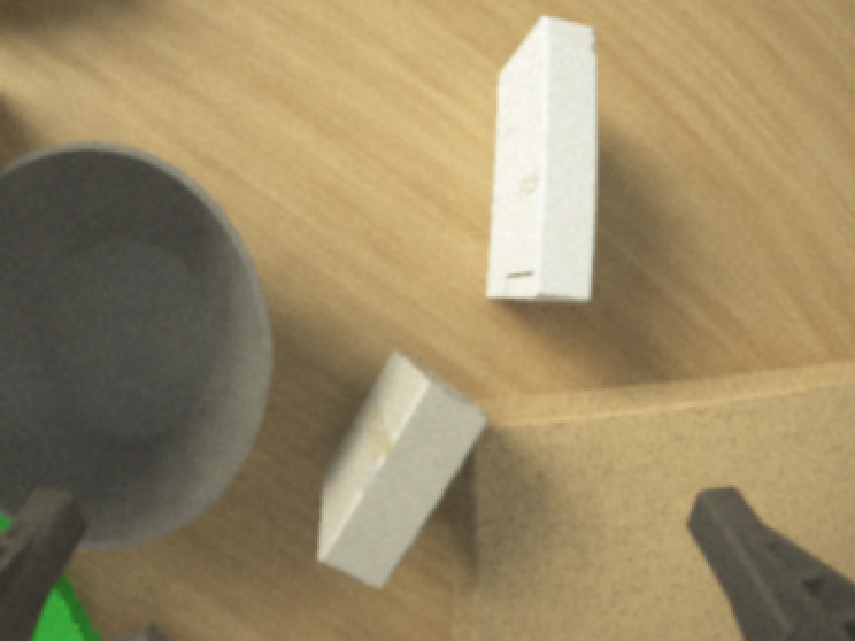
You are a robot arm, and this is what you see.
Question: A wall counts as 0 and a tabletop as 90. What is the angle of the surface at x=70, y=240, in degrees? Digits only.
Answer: 42

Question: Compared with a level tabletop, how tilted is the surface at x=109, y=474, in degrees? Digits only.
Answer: 54

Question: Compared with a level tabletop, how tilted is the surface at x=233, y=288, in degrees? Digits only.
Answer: 57

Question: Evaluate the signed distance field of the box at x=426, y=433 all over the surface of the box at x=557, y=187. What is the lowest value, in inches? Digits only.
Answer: 1

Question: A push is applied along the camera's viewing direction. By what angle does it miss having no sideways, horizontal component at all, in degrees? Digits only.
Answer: 9

